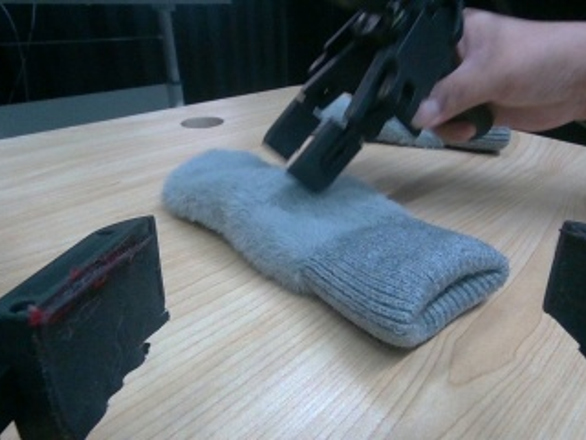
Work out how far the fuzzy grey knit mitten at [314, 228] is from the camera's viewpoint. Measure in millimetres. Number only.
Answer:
210
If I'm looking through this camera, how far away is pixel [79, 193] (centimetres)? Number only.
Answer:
31.3
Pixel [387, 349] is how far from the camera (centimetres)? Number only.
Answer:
17.1
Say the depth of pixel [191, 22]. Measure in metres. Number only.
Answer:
1.407
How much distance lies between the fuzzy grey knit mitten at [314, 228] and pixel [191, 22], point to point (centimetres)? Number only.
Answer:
143.0
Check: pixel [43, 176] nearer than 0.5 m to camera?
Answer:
Yes
